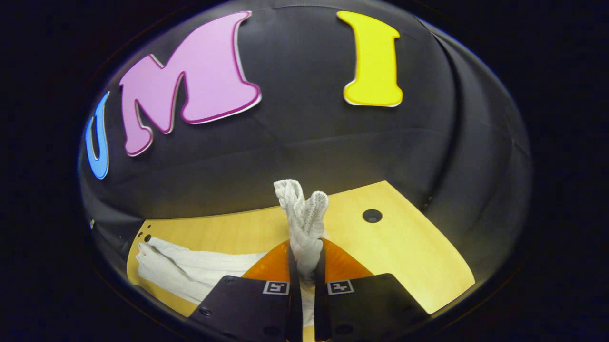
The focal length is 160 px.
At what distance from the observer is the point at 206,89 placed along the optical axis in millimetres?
207

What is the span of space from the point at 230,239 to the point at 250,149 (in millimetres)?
339

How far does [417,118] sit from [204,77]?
2.070 feet

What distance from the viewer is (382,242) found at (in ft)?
1.112

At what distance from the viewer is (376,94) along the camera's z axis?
0.311 metres

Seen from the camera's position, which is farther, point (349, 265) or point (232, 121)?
point (232, 121)

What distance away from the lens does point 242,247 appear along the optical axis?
0.381 metres

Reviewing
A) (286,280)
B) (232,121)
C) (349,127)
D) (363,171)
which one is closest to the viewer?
(286,280)

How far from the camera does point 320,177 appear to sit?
1.564 feet

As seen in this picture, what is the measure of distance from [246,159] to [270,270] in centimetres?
32.7

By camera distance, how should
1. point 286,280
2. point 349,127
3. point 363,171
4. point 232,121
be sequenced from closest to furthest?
point 286,280 < point 232,121 < point 349,127 < point 363,171

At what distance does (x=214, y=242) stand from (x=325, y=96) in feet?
1.930

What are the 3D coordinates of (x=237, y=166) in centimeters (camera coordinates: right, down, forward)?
(-17.4, -2.4, 36.4)

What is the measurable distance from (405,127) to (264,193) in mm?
532

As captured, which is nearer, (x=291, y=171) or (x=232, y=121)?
(x=232, y=121)

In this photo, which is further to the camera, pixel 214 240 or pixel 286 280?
pixel 214 240

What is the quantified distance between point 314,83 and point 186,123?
296mm

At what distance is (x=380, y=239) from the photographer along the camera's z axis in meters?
0.352

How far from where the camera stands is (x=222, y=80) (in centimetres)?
20.8

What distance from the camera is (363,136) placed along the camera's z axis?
402 millimetres

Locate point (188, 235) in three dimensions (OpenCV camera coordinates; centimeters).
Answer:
(-46.5, 27.2, 42.3)

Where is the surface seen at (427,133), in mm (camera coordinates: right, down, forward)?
(500, -192, 457)

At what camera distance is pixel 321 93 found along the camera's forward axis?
0.285 meters
